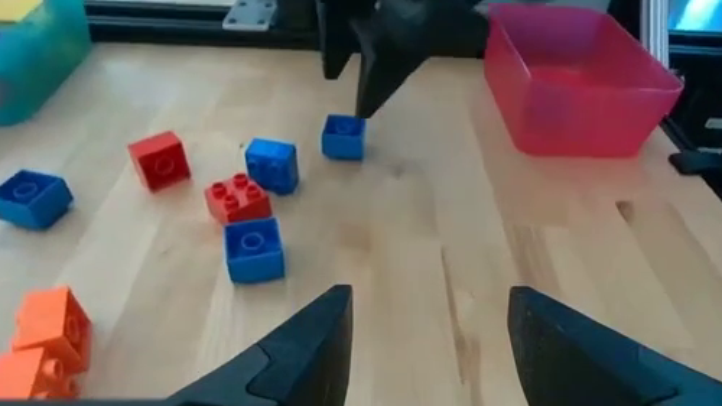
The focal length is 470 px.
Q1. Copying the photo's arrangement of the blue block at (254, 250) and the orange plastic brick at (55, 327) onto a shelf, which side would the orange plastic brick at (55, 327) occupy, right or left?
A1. left

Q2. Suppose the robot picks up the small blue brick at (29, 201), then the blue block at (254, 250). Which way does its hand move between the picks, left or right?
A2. right

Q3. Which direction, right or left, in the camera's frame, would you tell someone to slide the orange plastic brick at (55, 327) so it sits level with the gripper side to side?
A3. right

